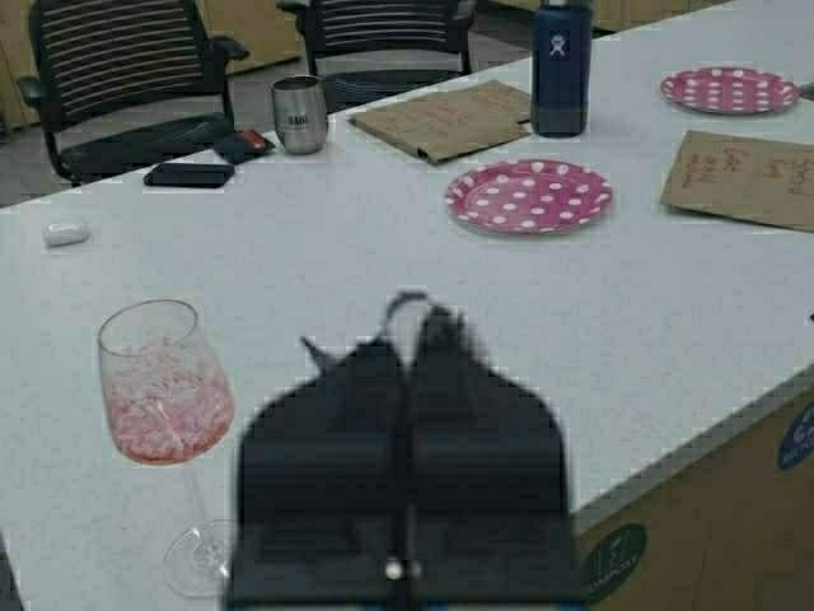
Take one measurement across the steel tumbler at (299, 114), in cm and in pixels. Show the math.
True size ≈ 11.5 cm
Endpoints: (294, 76), (305, 153)
Apparent size = √((305 − 294)² + (153 − 76)²) = 78 px
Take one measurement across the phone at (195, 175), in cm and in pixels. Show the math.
True size ≈ 13.1 cm
Endpoints: (145, 175), (230, 175)
Apparent size = 230 − 145 = 85 px
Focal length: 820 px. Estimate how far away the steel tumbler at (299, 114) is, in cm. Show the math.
Distance from the camera = focal length × true size ÷ apparent size = 820 × 11.5 ÷ 78 = 120.9 cm
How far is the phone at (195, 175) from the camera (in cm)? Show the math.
Distance from the camera = focal length × true size ÷ apparent size = 820 × 13.1 ÷ 85 = 126.4 cm
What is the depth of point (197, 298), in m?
0.918
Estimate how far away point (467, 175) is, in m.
1.111
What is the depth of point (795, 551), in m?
1.031
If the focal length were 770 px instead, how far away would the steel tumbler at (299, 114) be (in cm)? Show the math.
Distance from the camera = focal length × true size ÷ apparent size = 770 × 11.5 ÷ 78 = 113.5 cm
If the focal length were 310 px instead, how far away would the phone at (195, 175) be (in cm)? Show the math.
Distance from the camera = focal length × true size ÷ apparent size = 310 × 13.1 ÷ 85 = 47.8 cm
